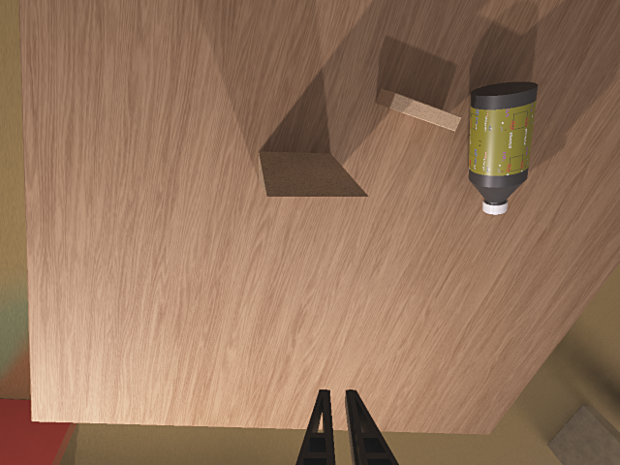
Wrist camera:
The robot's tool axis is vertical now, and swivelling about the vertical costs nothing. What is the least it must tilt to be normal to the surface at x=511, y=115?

Approx. 18°

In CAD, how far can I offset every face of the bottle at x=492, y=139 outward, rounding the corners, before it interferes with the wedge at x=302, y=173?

Approx. 17.3 cm

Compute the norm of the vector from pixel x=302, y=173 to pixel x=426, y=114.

Approx. 16.2 cm

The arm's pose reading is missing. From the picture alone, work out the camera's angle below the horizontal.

Approx. 61°

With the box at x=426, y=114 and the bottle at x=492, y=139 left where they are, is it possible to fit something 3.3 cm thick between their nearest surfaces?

No

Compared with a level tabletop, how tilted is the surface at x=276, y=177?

Approx. 90°

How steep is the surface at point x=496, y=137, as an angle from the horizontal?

Approx. 42°

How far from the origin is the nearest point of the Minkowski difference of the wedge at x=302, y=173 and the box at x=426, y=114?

Approx. 8.0 cm

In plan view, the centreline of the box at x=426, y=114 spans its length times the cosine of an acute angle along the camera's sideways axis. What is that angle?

Approx. 18°

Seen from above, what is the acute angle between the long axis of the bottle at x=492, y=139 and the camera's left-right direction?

Approx. 79°

